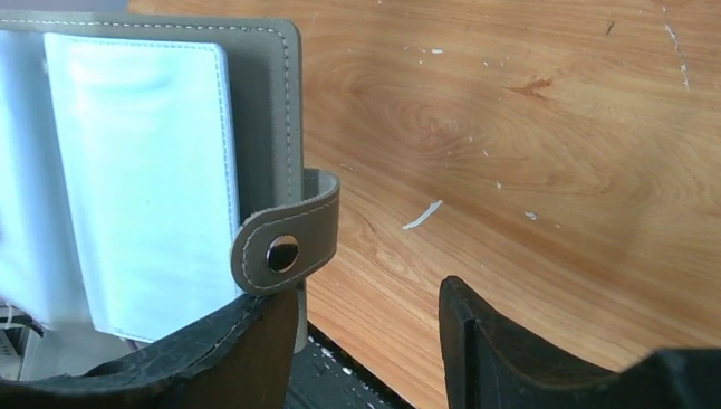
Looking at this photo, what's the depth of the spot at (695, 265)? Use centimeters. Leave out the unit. 20.2
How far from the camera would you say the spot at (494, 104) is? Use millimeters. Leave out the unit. 278
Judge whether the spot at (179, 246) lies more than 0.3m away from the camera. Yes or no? No.
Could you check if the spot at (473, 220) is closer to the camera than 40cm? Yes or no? Yes.
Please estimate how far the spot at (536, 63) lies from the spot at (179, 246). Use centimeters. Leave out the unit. 21.3
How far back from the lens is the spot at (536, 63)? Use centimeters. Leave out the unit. 26.3
